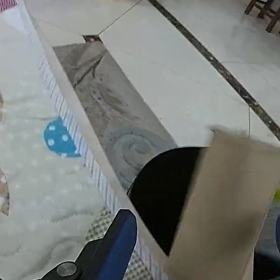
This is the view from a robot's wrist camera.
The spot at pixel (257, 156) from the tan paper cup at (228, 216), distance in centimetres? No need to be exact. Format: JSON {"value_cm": 3}
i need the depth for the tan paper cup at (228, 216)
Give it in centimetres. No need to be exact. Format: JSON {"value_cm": 13}
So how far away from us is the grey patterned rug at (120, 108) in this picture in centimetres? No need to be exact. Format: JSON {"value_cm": 98}
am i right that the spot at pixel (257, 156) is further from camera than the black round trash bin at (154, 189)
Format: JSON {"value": false}
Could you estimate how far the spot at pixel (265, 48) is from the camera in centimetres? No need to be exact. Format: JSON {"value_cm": 186}
